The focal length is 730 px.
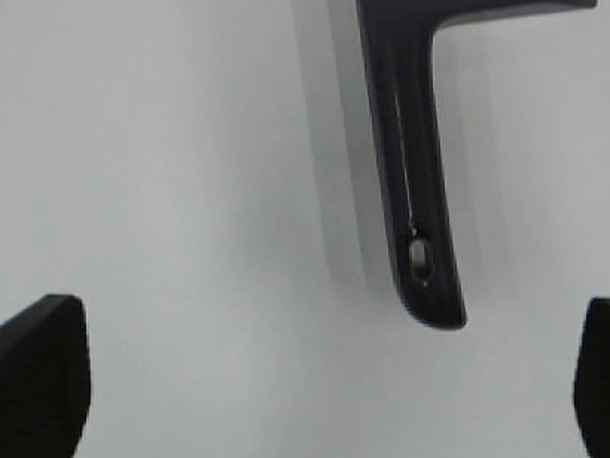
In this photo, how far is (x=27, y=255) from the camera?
35.0 cm

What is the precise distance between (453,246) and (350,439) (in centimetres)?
10.2

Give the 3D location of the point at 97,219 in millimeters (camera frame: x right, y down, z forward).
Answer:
(-96, -5, 349)

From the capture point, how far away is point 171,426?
355mm

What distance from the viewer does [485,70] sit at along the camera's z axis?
34.1 centimetres

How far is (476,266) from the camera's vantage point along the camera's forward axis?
348 millimetres

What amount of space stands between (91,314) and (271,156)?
11.0 centimetres

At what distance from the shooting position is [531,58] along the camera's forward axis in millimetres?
340

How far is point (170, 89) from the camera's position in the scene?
34.4cm

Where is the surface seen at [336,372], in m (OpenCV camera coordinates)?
(0.015, 0.067, 0.352)

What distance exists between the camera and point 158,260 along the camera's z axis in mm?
350

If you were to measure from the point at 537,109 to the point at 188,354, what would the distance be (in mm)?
201

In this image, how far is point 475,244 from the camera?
13.67 inches

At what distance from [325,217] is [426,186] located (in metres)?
0.05

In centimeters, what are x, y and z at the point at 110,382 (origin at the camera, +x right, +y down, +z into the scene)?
(-8.9, 7.0, 35.4)

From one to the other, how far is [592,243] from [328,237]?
0.13 m

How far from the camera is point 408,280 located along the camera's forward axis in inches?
13.28

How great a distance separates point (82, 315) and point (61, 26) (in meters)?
0.26
